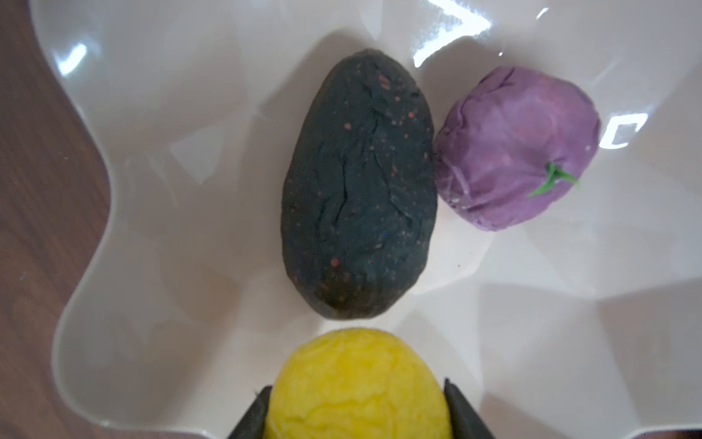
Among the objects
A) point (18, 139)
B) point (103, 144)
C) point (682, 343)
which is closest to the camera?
point (103, 144)

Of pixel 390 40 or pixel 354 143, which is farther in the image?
pixel 390 40

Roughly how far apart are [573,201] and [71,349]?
19.8 centimetres

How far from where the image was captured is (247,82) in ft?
0.380

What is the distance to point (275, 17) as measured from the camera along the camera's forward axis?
0.109 metres

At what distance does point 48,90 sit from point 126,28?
88mm

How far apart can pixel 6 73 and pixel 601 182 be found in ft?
0.862

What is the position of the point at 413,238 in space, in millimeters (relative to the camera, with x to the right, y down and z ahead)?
(21, 6, 102)

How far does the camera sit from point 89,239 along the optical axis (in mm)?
145

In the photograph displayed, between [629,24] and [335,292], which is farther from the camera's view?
[629,24]

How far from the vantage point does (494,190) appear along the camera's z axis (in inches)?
4.04

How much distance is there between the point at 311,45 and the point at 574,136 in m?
0.099

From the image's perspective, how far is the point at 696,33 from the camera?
0.379 feet

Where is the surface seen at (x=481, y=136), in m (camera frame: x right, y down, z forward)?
(0.044, -0.025, 0.099)

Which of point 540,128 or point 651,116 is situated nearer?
point 540,128

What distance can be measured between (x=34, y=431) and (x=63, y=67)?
18.0cm

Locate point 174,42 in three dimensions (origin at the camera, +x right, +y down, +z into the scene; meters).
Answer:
(-0.052, -0.049, 0.093)

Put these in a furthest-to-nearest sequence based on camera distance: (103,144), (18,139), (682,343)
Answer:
(18,139), (682,343), (103,144)

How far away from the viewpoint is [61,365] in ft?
0.288

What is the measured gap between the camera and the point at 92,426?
0.157m

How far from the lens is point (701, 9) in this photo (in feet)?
0.371

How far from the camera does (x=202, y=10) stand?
0.314 ft

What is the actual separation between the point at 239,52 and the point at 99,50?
41 millimetres
